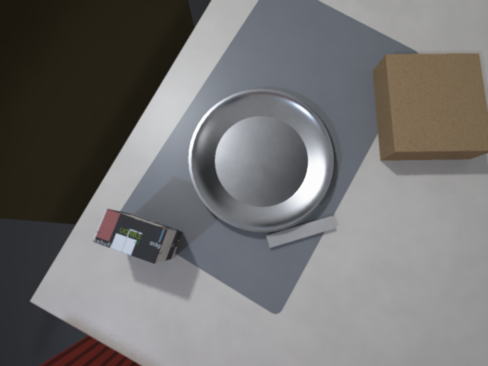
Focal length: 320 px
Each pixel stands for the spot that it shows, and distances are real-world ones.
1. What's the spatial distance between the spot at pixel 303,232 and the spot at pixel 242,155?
14 cm
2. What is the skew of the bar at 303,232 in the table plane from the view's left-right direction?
16°
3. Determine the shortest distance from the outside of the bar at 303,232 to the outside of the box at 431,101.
11 cm
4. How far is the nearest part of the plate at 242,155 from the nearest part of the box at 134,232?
5 cm
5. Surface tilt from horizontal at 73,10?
90°
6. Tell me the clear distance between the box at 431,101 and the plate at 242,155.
7 cm
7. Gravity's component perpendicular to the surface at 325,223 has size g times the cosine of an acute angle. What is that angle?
0°
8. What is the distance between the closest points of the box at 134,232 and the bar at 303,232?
12 cm
